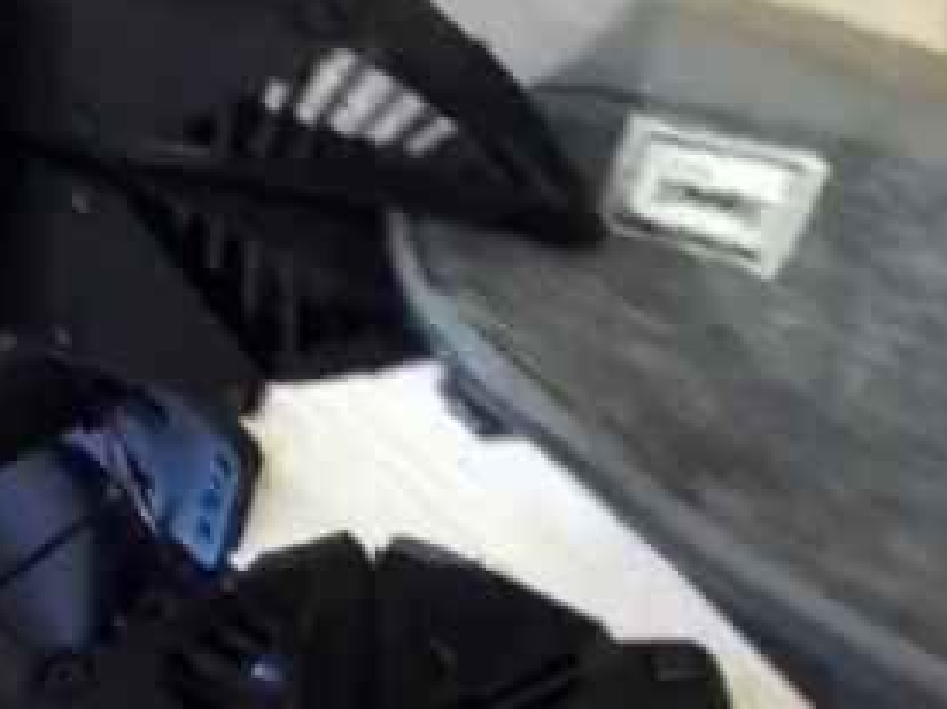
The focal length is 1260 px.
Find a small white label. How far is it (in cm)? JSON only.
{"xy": [711, 191], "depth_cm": 21.3}
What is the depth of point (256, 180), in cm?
21.8
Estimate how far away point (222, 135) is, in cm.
21.1
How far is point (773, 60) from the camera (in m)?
0.216
